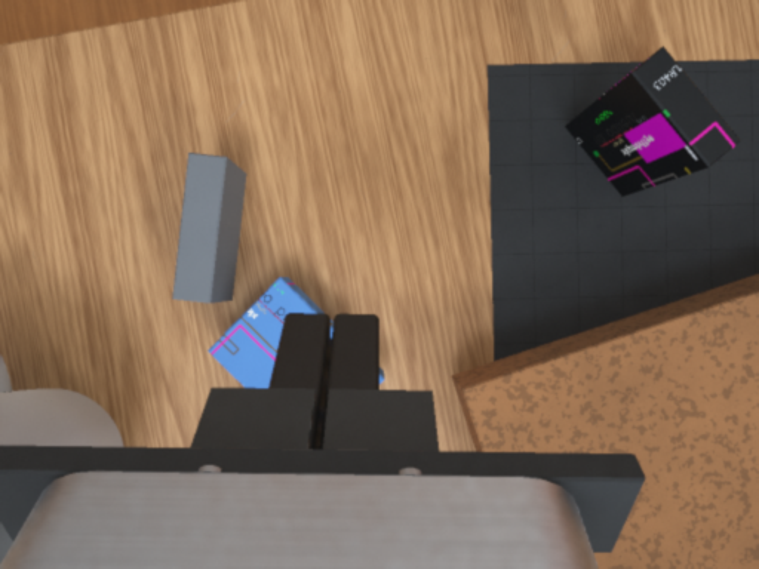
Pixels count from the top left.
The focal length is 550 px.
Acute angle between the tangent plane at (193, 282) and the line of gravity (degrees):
90
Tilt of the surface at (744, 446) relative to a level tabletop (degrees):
0
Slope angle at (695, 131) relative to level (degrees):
1
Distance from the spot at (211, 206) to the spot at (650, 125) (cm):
19.4
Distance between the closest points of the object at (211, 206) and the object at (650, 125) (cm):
17.1
